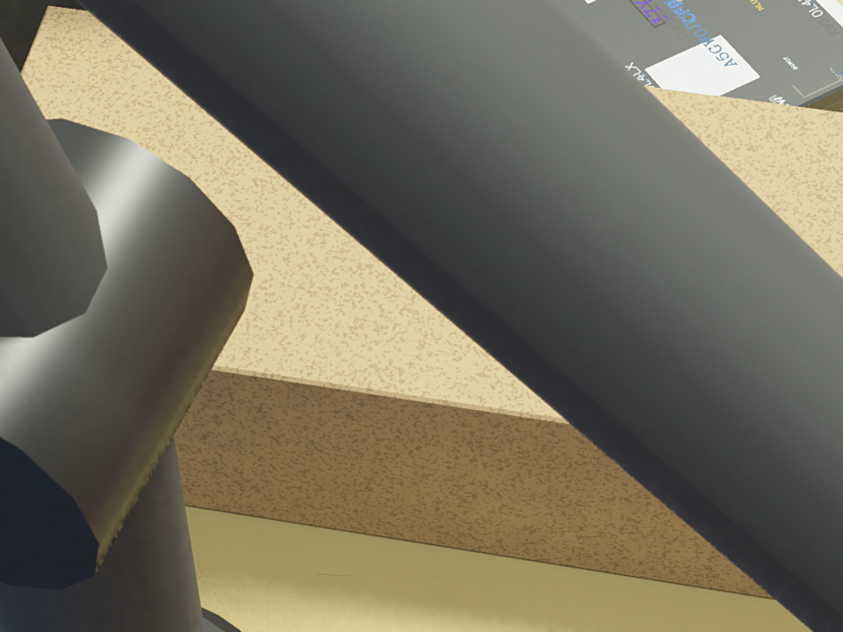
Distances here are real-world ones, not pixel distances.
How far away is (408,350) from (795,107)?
0.406ft

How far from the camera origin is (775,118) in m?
0.537

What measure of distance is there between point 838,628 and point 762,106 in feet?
0.829

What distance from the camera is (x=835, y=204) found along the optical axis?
20.47 inches

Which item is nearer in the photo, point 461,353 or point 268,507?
point 461,353

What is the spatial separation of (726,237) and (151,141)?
0.277 m

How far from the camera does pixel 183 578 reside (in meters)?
0.404

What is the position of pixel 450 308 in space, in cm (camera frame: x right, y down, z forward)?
(0.4, -0.1, 28.0)

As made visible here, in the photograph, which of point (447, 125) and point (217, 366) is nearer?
point (447, 125)

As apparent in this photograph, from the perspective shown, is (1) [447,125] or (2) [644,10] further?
(2) [644,10]

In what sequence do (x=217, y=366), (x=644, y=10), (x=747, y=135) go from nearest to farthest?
1. (x=217, y=366)
2. (x=747, y=135)
3. (x=644, y=10)

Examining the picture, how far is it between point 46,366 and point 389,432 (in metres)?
0.180

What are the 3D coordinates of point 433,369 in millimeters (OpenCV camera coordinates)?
(3, 12, 490)

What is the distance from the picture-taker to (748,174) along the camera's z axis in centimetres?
52.6

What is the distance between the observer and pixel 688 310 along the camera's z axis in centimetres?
27.5

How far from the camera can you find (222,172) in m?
0.526

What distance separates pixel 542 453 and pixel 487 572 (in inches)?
1.99

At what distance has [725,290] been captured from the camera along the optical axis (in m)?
0.278

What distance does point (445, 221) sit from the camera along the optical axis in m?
0.266

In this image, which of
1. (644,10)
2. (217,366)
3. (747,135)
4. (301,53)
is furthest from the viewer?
(644,10)

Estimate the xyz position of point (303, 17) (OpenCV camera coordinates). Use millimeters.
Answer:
(-14, -35, 251)

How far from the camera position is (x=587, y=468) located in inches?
19.48

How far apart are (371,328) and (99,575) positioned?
13.5 centimetres
